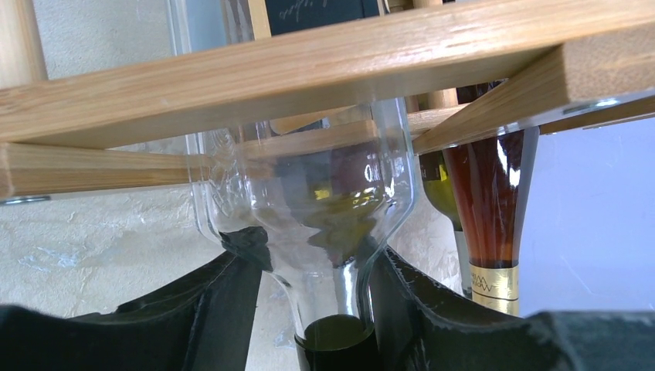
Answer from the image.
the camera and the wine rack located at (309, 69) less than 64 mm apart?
Yes
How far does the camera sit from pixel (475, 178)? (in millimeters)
211
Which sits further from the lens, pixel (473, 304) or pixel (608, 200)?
pixel (608, 200)
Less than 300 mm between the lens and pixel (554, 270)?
No
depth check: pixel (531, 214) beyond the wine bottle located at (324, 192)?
Yes
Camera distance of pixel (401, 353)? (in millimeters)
81
